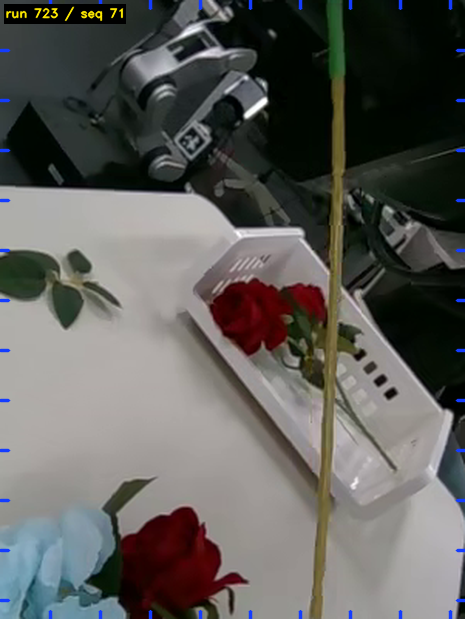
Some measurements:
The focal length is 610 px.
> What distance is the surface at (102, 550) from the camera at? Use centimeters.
33.5 cm
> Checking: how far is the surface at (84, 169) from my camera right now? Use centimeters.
218.2 cm
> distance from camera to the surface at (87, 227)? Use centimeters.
73.3 cm
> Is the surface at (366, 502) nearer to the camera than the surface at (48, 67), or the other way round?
The surface at (366, 502)
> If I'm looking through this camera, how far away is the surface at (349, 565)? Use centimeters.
64.6 cm
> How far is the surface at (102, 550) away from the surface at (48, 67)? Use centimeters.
316.4 cm
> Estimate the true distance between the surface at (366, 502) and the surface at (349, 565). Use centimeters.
7.3 cm
